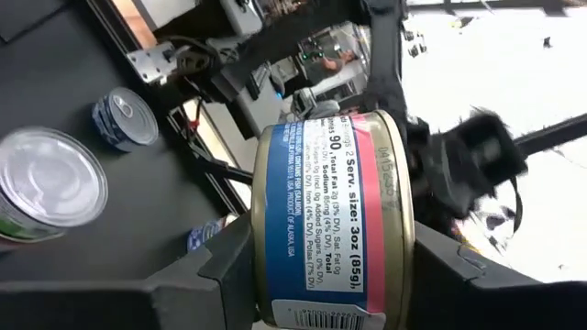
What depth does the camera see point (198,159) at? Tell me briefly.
Point (198,159) appears at a camera distance of 0.566 m.
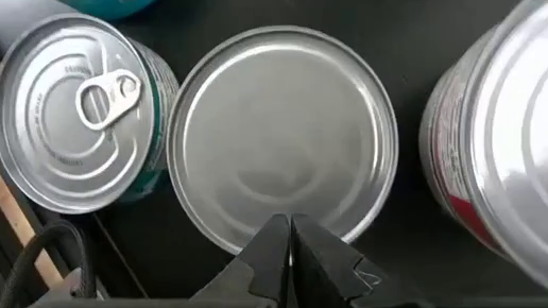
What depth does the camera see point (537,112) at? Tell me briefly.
Point (537,112) appears at a camera distance of 0.080 m.
